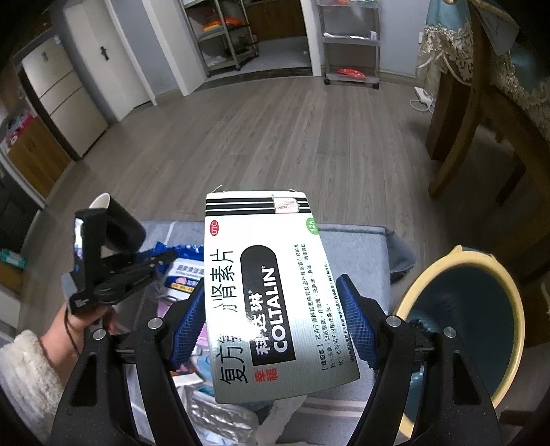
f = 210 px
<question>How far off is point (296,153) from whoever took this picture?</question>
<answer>around 74.6 centimetres</answer>
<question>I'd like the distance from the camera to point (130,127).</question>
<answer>around 144.8 centimetres</answer>
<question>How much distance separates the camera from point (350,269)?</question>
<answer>around 26.0 centimetres</answer>
